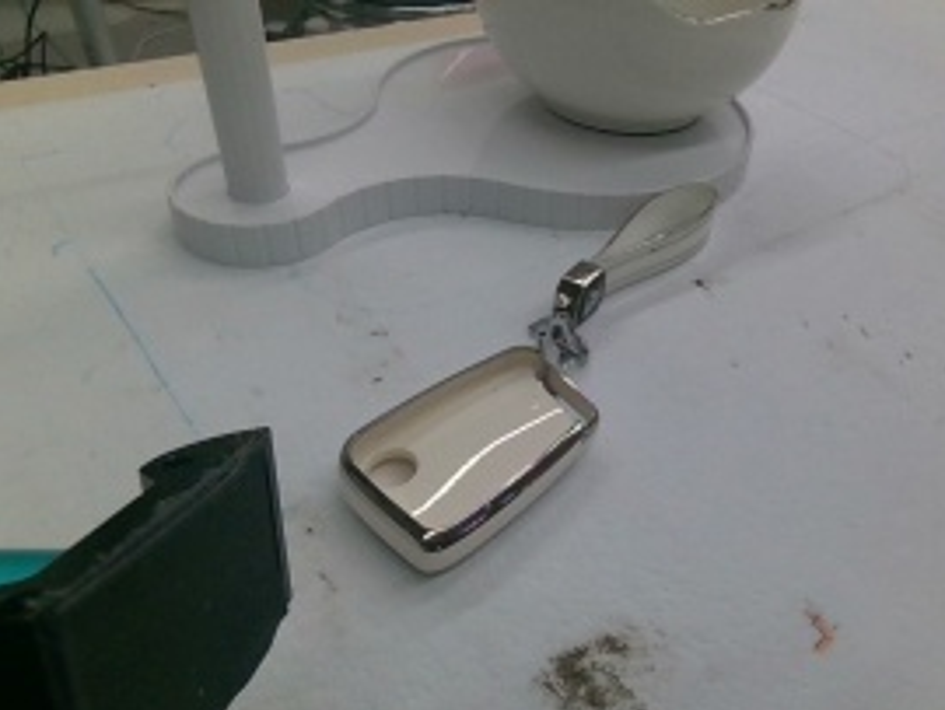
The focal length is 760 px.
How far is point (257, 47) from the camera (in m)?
0.231
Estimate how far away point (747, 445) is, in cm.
22.0
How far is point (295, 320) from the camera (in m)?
0.240
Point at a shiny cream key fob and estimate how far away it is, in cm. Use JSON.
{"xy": [453, 463], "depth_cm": 19.0}
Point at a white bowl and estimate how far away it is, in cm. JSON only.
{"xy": [628, 64], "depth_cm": 28.3}
